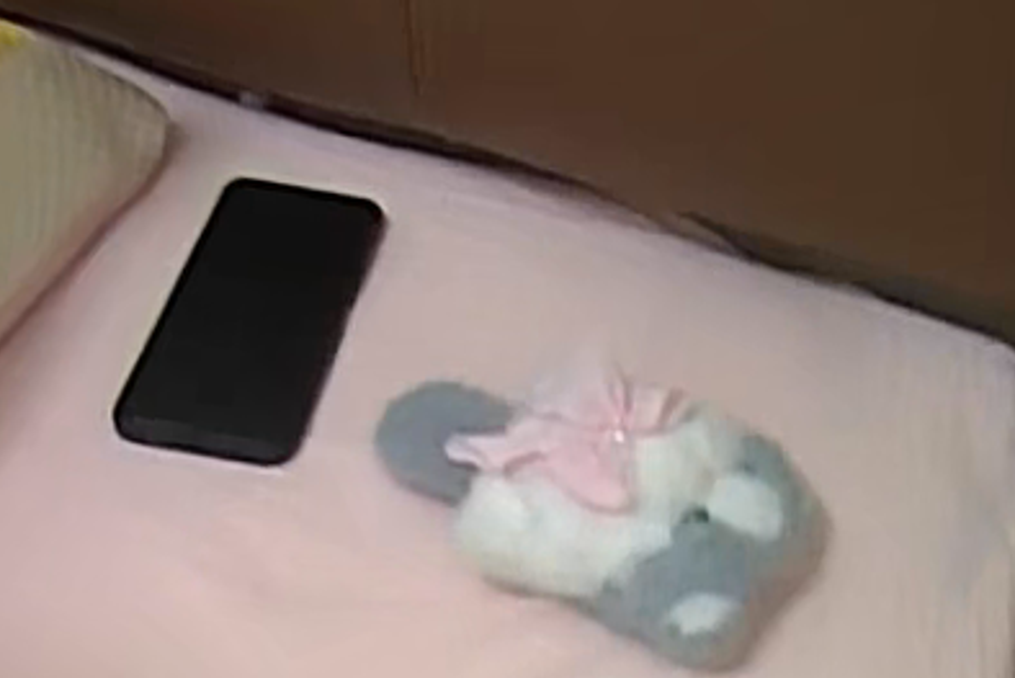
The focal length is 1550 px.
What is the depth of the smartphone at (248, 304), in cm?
71.0
